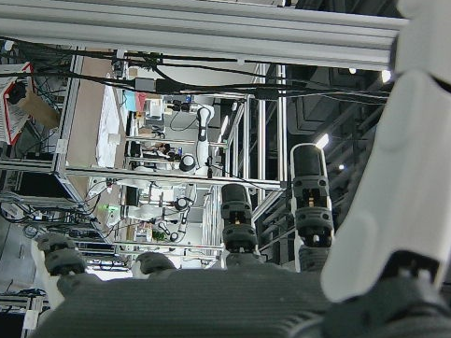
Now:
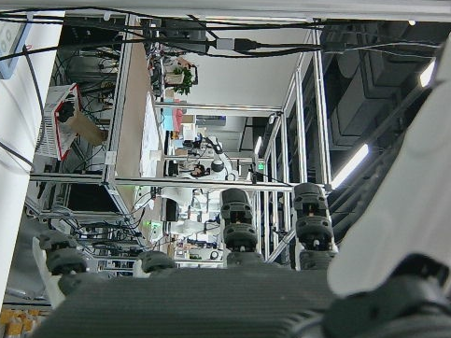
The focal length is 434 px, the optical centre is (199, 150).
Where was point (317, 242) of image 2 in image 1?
on the gripper
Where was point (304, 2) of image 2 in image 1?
[235, 43]
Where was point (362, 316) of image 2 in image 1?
on the gripper
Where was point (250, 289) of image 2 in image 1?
on the gripper
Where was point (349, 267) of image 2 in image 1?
on the gripper
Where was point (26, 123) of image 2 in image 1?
out of view
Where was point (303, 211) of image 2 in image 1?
on the gripper
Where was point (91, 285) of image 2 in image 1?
on the gripper
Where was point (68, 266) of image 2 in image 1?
on the gripper
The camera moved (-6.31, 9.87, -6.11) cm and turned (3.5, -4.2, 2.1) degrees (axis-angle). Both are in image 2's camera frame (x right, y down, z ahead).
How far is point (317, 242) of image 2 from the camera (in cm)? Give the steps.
Match in image 1: it moves with the camera, so can't triangulate
Estimated depth ≈ 22.5 cm
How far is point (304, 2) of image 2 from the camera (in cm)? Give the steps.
Match in image 1: (235, 43)
Lens distortion: small
Corrected for the turn = (235, 43) rotated by (-3.5, 4.2, -2.1) degrees = (263, 68)
Parallax in y = 68 - 2 = 66 px
Pixels from centre = 68 - 150 = -82 px
Depth = (focal length · move down - pixels from centre · move ahead) / parallax = (434 · 9.87 - (-82) · (-6.11)) / 66 = (4283.58 - 501.02) / 66 = 3782.56 / 66 = 57.3 cm
